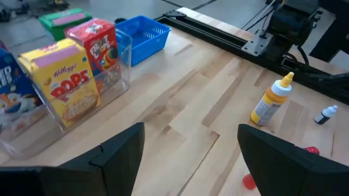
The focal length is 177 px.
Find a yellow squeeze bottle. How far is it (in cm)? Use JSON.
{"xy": [272, 100], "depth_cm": 30.4}
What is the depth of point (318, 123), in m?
0.372
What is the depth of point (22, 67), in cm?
22.7
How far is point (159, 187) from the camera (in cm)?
25.5
